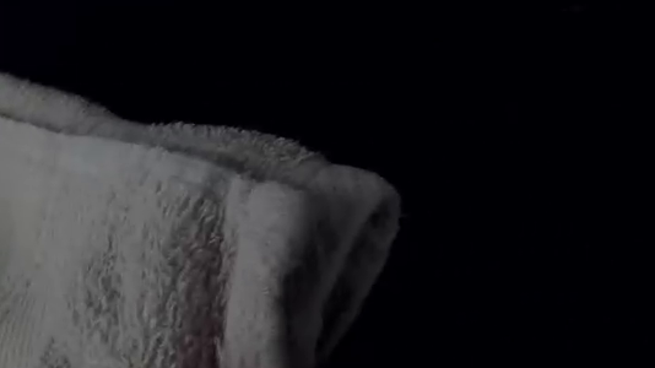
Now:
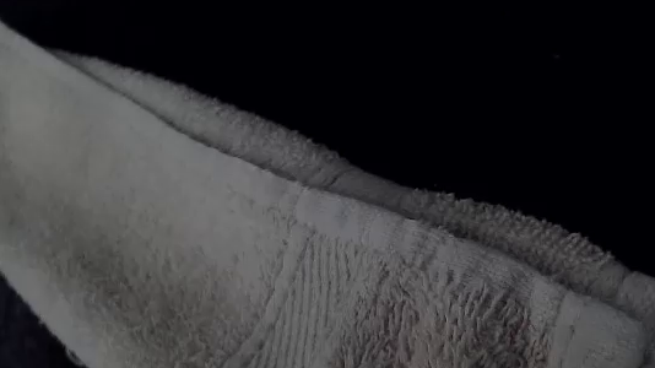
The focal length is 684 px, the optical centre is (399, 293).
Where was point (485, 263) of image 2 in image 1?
[187, 169]
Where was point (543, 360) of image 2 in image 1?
[234, 252]
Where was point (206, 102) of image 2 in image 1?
[16, 84]
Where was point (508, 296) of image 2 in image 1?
[205, 196]
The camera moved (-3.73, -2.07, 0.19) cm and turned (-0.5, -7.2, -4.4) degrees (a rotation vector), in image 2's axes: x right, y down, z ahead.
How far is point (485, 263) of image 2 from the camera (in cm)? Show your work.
In image 1: (187, 169)
Lens distortion: too large to triangulate
Estimated depth: about 12.1 cm
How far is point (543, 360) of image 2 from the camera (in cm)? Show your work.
In image 1: (234, 252)
Lens distortion: small
With the camera's turn undone = (234, 252) rotated by (0.5, 7.2, 4.4) degrees = (326, 238)
Shift in x = 326 - 543 = -217 px
Pixels from centre = 326 - 399 = -73 px
Depth = (focal length * move right - pixels from centre * move ahead) / shift = (684 * (-3.73) - (-73) * 0.19) / (-217) = (-2551.32 - (-13.87)) / (-217) = -2537.45 / (-217) = 11.7 cm
